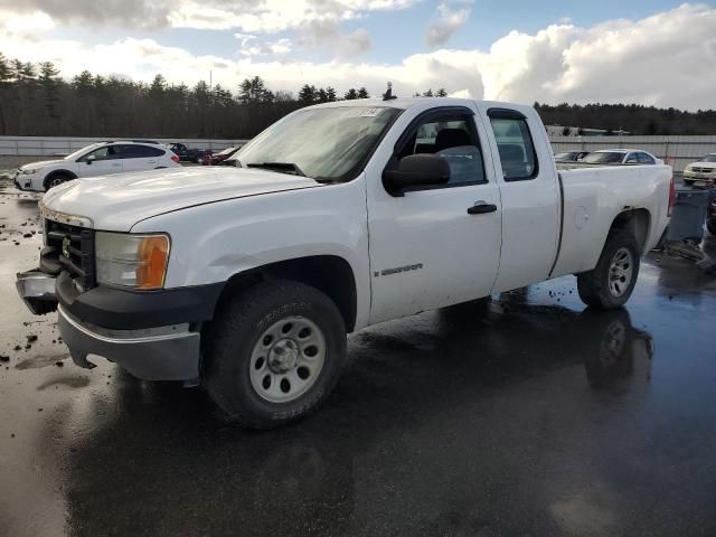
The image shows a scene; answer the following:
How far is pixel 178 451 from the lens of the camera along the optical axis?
11.0ft

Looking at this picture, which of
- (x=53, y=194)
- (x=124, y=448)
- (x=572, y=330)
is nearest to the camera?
(x=124, y=448)

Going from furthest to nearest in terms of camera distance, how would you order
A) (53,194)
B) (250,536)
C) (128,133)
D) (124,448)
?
(128,133)
(53,194)
(124,448)
(250,536)

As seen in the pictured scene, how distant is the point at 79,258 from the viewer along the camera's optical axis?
3416 millimetres

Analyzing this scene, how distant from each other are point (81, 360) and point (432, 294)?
7.75ft

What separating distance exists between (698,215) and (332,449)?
9149 mm

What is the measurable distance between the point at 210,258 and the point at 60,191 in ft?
5.51

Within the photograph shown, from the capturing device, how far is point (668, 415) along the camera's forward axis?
3.96 meters

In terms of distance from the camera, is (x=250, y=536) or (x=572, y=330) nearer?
(x=250, y=536)

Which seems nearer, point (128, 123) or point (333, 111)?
point (333, 111)

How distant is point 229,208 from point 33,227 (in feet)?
33.3

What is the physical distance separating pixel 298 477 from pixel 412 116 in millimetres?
2560

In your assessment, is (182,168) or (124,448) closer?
(124,448)

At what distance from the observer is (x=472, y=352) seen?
5082 mm

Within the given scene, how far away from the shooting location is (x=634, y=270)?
21.0ft

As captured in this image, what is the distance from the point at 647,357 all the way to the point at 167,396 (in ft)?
13.0

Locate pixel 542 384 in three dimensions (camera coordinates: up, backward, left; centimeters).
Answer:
(-88, -445, -140)

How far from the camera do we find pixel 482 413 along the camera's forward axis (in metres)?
3.93

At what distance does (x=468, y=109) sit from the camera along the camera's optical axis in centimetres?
465

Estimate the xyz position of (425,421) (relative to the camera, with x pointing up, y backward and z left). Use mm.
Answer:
(-991, -3795, -439)

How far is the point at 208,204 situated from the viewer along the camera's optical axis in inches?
127

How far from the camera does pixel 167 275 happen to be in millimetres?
3027

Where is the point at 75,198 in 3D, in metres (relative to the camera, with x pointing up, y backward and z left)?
(0.43, -3.63, 1.76)
